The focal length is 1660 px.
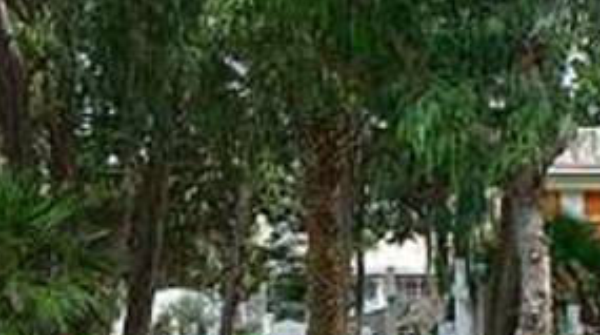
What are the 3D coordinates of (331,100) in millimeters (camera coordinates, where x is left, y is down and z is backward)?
(-380, -817, -20261)

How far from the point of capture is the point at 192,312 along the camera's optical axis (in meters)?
52.1

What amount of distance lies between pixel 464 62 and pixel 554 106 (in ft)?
2.98

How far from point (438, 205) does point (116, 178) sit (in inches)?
199

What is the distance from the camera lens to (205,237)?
36.7m

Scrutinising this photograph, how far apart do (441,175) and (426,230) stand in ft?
40.4

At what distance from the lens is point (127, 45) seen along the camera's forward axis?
62.2 ft

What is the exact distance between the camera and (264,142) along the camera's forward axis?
2294cm

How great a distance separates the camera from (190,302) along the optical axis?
172 ft

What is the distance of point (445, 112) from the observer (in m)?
13.5

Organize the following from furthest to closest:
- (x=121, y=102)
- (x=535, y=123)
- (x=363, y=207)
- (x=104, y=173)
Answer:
(x=363, y=207) > (x=104, y=173) > (x=121, y=102) > (x=535, y=123)

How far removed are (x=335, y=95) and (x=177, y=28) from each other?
7.64 ft

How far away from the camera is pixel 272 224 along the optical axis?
1753 inches

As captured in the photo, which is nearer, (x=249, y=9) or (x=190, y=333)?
(x=249, y=9)

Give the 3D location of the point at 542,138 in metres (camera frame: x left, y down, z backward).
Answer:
(-1.96, -0.24, -13.68)

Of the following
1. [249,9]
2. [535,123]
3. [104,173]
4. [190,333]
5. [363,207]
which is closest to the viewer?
[535,123]

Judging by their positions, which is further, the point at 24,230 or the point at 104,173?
the point at 104,173

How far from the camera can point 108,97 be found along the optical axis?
20.7 metres

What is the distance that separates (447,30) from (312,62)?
4.25 metres

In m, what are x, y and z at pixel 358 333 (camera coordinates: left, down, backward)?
(-1.50, 4.25, -42.51)

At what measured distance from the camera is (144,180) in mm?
24478

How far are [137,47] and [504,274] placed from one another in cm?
548

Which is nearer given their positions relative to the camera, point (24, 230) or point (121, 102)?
point (24, 230)
